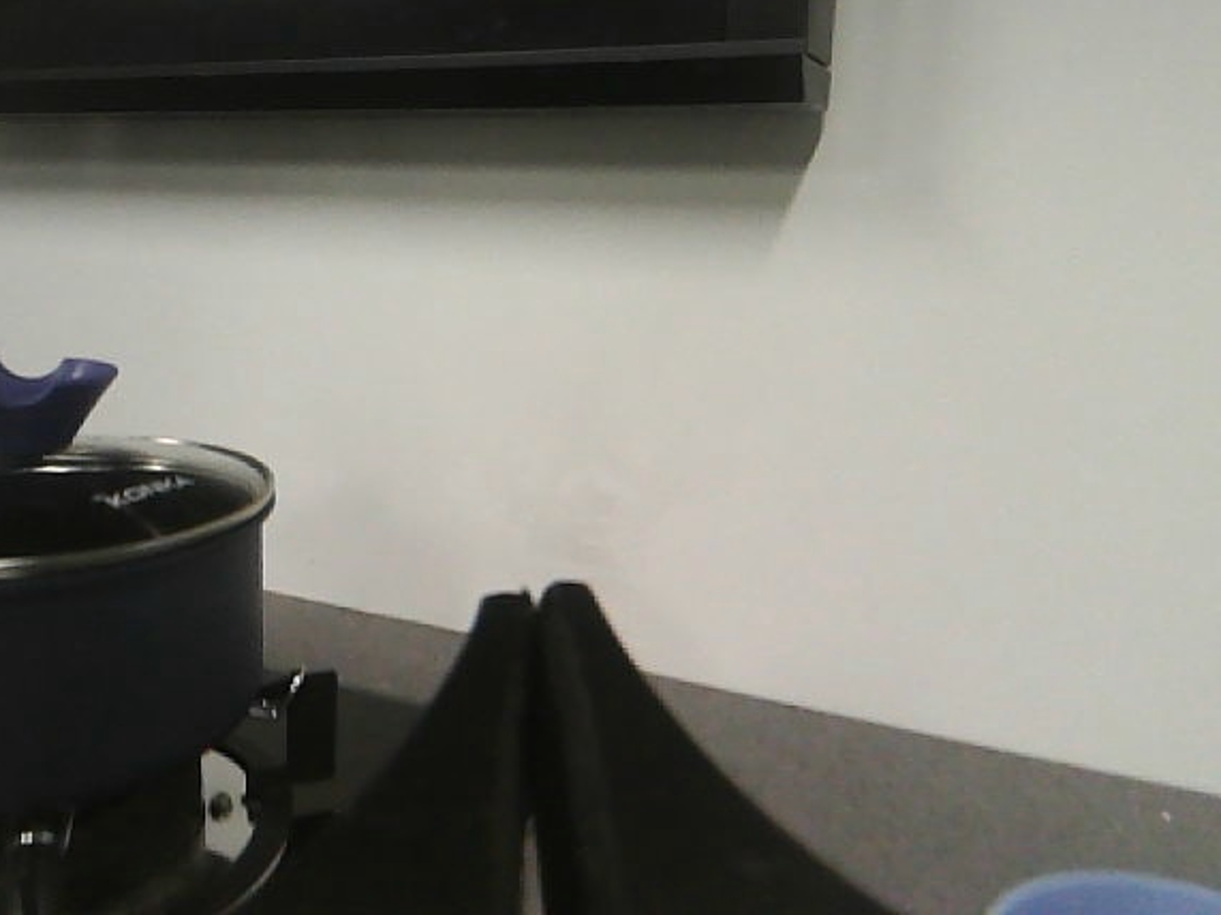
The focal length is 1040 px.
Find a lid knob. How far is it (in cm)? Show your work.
Position in the image: (16, 413)
Opposite edges: (22, 377), (22, 454)
Apparent span = 454 - 377 = 77 px
Actual span ~ 2.9 cm
Distance = focal length * actual span / apparent span = 1040 * 2.9 / 77 = 39.2 cm
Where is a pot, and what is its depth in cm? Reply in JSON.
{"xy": [58, 588], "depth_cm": 31.5}
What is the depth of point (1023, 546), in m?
0.509
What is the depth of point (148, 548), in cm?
33.3
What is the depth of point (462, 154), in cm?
60.5
